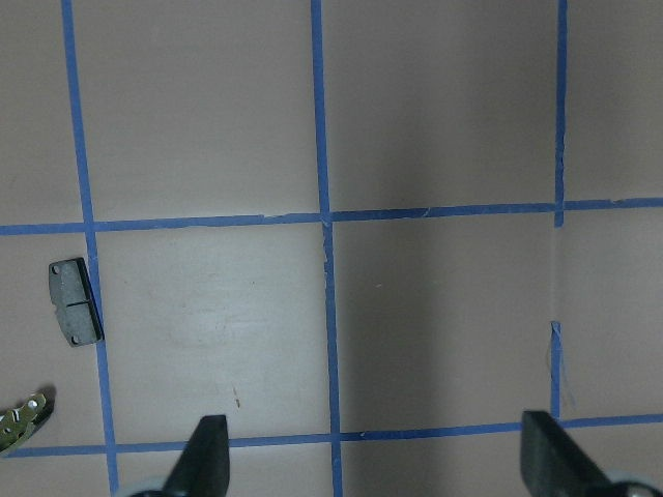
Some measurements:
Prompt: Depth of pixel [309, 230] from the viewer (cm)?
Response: The depth of pixel [309, 230] is 49.1 centimetres.

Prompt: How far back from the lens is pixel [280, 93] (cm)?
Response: Pixel [280, 93] lies at roughly 47.3 centimetres from the camera.

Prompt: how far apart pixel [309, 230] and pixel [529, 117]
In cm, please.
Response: The distance separating pixel [309, 230] and pixel [529, 117] is roughly 25.1 centimetres.

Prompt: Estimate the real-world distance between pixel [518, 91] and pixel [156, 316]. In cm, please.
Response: The distance of pixel [518, 91] from pixel [156, 316] is about 43.4 centimetres.

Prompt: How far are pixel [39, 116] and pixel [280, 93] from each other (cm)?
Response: The estimated distance from pixel [280, 93] to pixel [39, 116] is 23.6 centimetres.

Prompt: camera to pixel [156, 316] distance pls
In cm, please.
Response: The distance from the camera to pixel [156, 316] is 49.6 centimetres.

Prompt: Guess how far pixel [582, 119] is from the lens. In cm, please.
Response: The distance between the lens and pixel [582, 119] is 48.7 centimetres.

